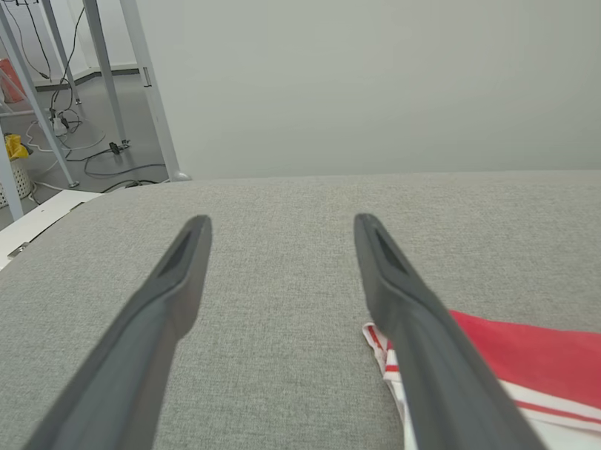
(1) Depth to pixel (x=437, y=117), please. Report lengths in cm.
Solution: 60.5
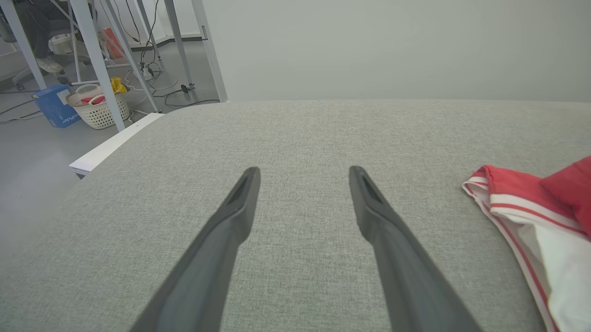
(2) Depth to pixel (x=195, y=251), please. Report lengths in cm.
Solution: 6.4
